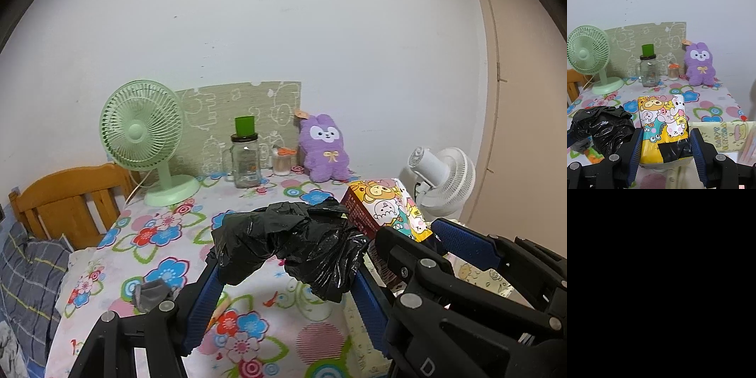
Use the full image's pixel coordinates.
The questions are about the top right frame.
In the real world, how wide is the yellow cartoon-printed soft pack at (663,119)? Round it.

I'd estimate 4 centimetres.

